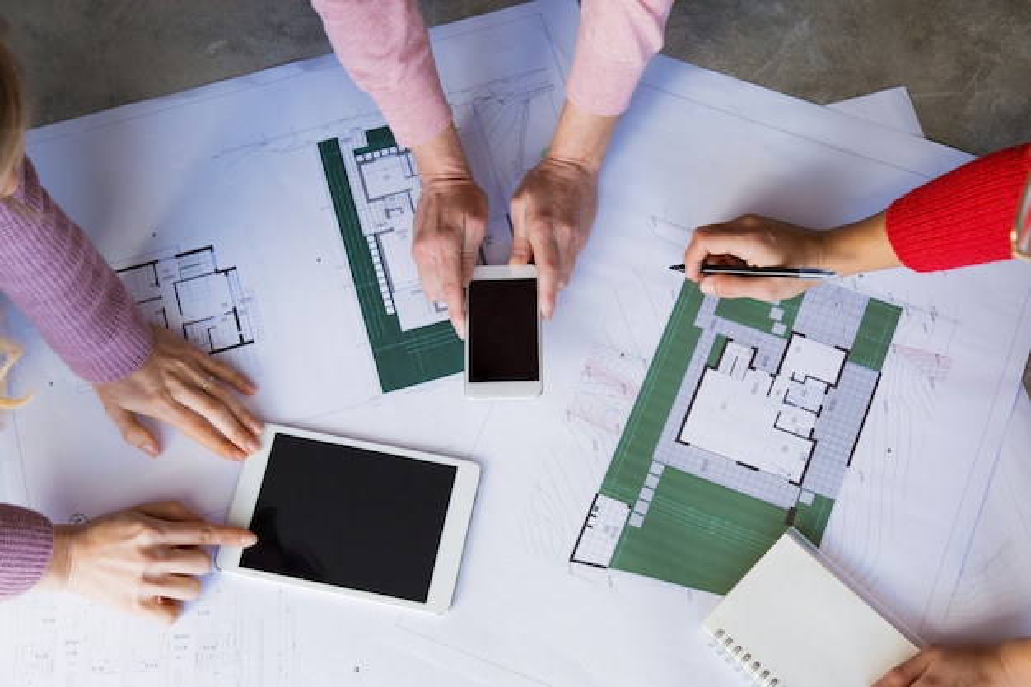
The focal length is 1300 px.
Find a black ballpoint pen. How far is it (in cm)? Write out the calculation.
Position in the image: (763, 271)
Opposite edges: (669, 267), (837, 274)
Apparent size = √((837 - 669)² + (274 - 267)²) = 168 px
True size ≈ 14.3 cm
Depth = focal length × true size / apparent size = 1300 × 14.3 / 168 = 110.7 cm
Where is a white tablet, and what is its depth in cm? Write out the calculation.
Position in the image: (351, 518)
Opposite edges: (233, 501), (463, 534)
Apparent size = √((463 - 233)² + (534 - 501)²) = 232 px
True size ≈ 19.6 cm
Depth = focal length × true size / apparent size = 1300 × 19.6 / 232 = 109.8 cm
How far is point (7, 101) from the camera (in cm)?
87.1
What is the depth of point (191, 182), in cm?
117.6
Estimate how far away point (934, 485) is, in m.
1.114
